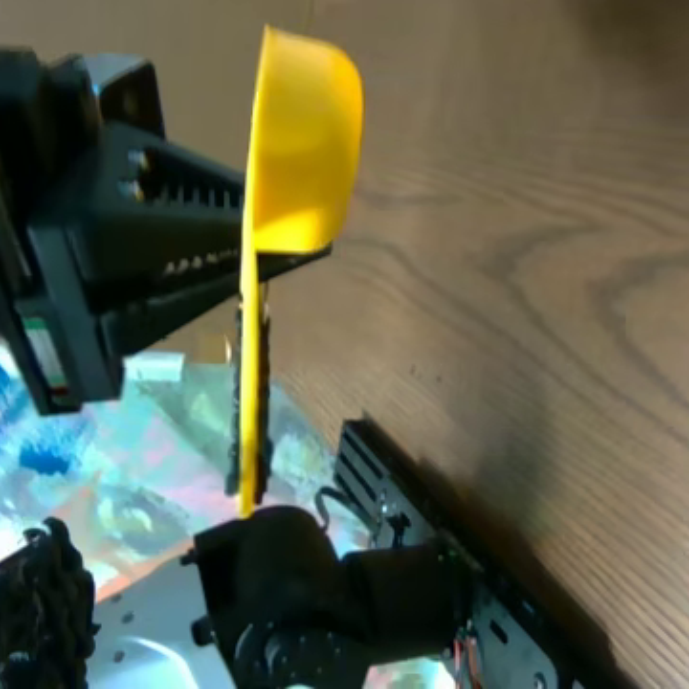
What is the full left/right, up/down, forward/back move of the jaws toward the spoon at [291, 133] in cm?
Left by 2.1 cm, up by 5.3 cm, forward by 9.9 cm.
